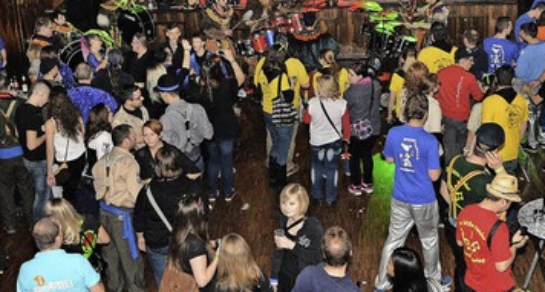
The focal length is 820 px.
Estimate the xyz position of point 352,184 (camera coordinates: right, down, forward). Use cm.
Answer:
(78, 37, 799)

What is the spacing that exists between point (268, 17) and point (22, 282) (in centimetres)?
837

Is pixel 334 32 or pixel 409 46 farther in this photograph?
pixel 334 32

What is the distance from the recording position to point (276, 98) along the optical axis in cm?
742

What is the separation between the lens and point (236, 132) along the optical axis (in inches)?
297

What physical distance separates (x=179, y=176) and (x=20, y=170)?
8.11ft

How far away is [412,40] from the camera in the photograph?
972 cm

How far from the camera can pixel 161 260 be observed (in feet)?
18.4

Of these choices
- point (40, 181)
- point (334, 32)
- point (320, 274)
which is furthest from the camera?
point (334, 32)

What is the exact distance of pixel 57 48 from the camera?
9.87 meters

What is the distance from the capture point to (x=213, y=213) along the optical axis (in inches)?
307

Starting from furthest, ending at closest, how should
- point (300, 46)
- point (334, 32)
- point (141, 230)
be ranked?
point (334, 32) > point (300, 46) > point (141, 230)

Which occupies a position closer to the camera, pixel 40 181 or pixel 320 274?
pixel 320 274

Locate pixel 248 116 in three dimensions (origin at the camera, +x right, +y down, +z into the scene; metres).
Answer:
(-0.30, -0.38, 10.63)

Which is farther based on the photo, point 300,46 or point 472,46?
point 300,46

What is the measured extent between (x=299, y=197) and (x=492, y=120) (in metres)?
2.30

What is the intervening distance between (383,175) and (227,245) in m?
4.64

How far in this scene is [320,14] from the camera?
12.6 m

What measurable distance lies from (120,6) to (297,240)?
28.3 feet

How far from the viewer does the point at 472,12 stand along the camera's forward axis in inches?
501

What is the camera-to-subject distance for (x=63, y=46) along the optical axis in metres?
9.94

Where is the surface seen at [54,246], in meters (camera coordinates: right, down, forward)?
(-1.13, 0.52, 4.32)

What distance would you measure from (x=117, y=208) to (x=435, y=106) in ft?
9.00
